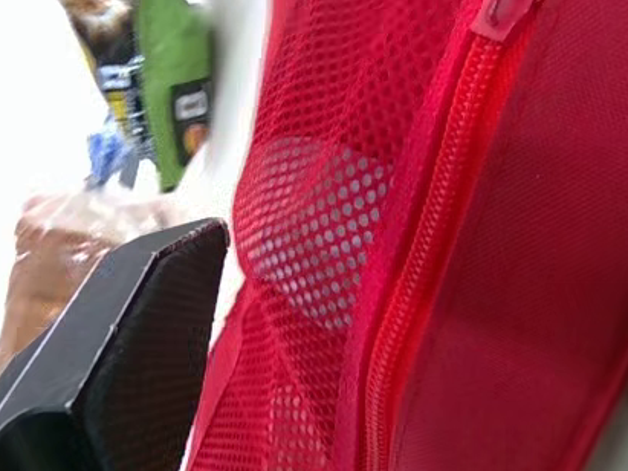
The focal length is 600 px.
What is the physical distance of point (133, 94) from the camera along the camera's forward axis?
414 millimetres

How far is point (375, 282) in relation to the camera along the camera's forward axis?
0.333 ft

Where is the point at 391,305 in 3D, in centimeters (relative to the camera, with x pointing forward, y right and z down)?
(9.5, 1.2, 1.1)

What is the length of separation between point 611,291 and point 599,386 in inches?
0.58

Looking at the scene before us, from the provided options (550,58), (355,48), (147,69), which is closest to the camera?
(550,58)

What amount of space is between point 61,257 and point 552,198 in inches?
12.42

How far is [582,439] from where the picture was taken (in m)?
0.088

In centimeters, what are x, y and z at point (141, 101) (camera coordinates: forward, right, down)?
(41.6, -11.9, -9.3)

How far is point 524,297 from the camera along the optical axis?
0.283ft

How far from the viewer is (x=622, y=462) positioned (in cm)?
8.7

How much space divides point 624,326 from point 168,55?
0.382 metres

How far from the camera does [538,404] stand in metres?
0.088

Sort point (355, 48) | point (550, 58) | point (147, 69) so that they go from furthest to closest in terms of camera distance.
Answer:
1. point (147, 69)
2. point (355, 48)
3. point (550, 58)

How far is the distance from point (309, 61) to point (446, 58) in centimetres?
4.6

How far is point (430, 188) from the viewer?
9.5 centimetres

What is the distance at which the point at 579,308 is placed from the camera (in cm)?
8.5

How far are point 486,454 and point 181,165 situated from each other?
0.372m

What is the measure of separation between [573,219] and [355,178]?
0.142 feet

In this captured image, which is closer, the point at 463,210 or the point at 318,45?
the point at 463,210

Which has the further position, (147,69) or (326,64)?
(147,69)

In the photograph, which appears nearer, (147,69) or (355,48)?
(355,48)

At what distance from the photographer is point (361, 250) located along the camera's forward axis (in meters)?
0.112

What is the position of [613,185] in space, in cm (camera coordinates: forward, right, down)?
(8.0, 4.2, -0.7)
